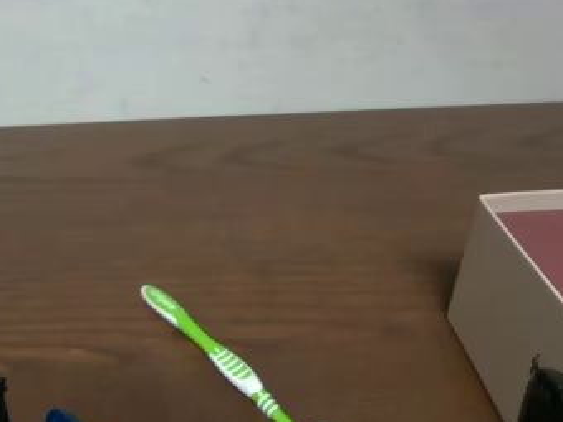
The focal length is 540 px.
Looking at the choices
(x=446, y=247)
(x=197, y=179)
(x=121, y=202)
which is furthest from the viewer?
(x=197, y=179)

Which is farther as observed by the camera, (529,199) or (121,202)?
(121,202)

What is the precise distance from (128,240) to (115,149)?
16.1cm

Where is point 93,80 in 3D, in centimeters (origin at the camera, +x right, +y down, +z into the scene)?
(-20.0, -13.8, 56.0)

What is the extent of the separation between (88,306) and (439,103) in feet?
1.546

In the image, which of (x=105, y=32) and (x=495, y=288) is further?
(x=105, y=32)

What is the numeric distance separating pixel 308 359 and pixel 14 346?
0.177 m

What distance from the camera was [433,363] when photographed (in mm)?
317

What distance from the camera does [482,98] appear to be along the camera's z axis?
64.9 centimetres

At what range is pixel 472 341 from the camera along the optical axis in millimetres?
323

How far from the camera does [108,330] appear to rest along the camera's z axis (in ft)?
1.080

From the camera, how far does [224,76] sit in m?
0.581

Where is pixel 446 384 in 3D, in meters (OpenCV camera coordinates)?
(0.091, 0.097, 0.304)

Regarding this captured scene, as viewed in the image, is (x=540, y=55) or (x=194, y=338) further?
(x=540, y=55)

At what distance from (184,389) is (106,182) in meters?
0.245

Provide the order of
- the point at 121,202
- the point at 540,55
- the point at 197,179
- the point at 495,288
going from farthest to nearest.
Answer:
the point at 540,55 → the point at 197,179 → the point at 121,202 → the point at 495,288

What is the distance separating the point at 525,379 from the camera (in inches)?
10.69

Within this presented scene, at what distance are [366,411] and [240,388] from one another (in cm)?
6.8

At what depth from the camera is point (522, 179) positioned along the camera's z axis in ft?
1.657

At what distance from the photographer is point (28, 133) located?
55.7cm

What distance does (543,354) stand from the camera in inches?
10.27

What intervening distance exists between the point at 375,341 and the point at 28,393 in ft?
0.658

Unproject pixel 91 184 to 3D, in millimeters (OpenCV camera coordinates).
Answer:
(-171, -24, 476)
